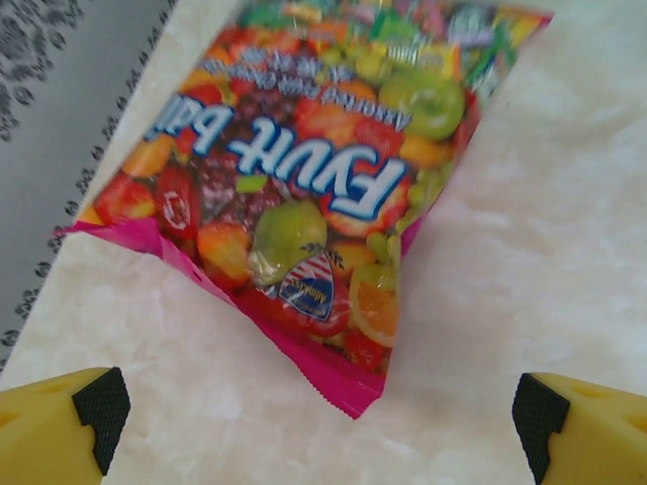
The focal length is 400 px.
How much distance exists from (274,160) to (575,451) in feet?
0.533

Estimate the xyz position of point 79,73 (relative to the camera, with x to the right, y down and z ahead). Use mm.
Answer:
(-212, -154, 351)

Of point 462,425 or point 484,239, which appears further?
point 484,239

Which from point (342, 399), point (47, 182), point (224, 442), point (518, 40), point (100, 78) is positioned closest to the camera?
point (342, 399)

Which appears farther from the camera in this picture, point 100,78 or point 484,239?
point 100,78

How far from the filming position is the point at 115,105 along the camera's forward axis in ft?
1.275

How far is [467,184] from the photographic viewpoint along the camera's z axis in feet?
0.724

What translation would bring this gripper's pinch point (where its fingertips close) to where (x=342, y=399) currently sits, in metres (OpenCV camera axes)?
(0.009, 0.027, 0.063)

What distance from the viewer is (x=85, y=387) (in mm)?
79

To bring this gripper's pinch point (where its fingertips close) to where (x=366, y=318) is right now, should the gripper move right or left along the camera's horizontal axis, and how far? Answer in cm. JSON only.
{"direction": "right", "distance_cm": 2.1}

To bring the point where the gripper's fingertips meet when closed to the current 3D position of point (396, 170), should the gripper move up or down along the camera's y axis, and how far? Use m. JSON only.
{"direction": "up", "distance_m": 0.069}

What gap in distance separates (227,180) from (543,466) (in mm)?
171

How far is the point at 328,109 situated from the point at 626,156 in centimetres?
15.5

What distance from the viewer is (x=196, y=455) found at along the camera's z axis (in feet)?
0.671

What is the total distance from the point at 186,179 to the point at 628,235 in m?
0.222

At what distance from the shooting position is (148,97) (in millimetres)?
327

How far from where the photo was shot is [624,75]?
0.219 meters

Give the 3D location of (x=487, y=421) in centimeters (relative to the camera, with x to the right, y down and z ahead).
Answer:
(7.6, 7.8, 17.4)

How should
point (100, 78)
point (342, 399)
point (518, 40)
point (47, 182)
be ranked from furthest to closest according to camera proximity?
point (100, 78) → point (47, 182) → point (518, 40) → point (342, 399)

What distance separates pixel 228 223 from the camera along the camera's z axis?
0.203 meters

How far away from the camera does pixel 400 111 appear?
19.1 centimetres

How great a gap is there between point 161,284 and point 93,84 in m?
0.233

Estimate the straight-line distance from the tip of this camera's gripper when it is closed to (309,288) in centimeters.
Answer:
9.1

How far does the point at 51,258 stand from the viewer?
342 mm

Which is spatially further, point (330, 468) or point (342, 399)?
point (330, 468)

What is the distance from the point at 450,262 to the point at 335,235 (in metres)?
0.068

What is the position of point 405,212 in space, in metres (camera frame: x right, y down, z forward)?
(0.039, -0.015, 0.175)
